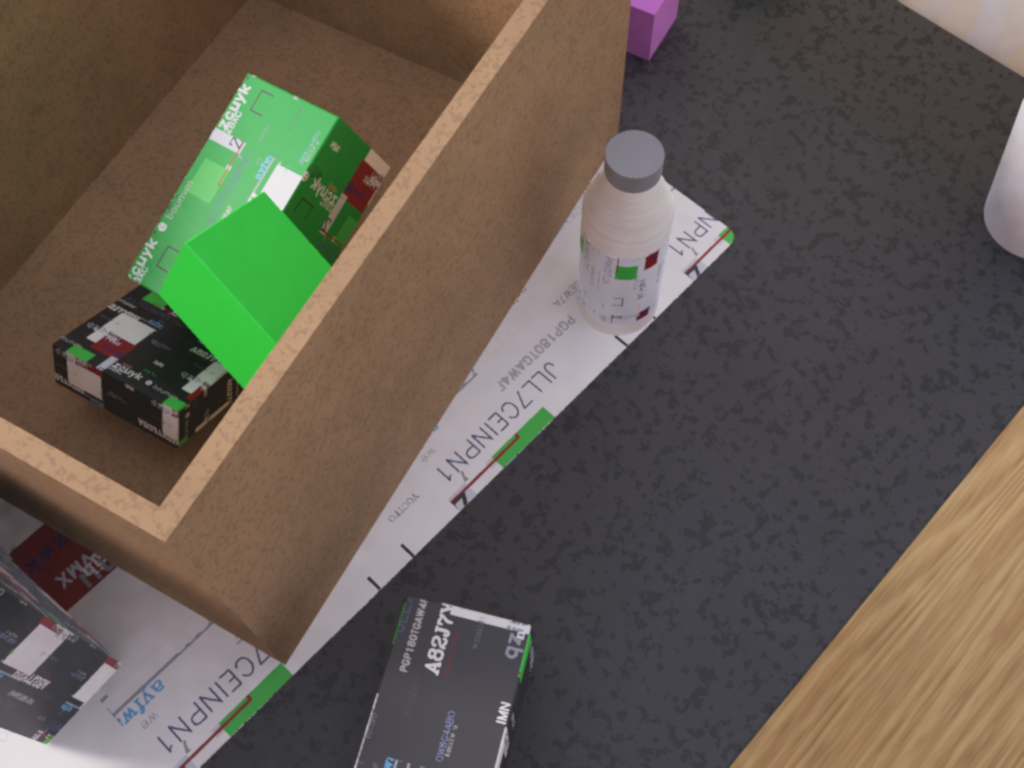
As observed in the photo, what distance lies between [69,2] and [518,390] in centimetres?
34.7

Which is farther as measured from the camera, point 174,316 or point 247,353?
point 174,316

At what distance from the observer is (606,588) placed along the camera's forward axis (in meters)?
0.637

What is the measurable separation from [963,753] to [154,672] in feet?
3.846

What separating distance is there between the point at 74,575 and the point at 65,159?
26.5cm

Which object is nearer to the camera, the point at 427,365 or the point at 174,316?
the point at 427,365

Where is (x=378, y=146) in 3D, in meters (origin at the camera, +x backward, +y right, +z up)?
(-0.766, -0.090, 0.159)

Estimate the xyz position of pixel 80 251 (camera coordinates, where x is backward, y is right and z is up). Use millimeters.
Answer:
(-735, -278, 85)

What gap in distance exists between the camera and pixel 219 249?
21.04 inches

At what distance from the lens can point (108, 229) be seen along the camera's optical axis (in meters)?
0.742

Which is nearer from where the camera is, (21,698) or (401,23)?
(21,698)

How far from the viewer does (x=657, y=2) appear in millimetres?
762

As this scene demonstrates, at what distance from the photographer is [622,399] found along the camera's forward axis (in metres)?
0.686

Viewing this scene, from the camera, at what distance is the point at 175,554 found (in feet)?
1.442

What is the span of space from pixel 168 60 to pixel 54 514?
0.349 meters

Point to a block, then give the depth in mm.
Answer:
[244,284], 534 mm

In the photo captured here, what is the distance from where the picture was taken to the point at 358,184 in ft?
2.120

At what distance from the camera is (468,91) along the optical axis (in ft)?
1.673
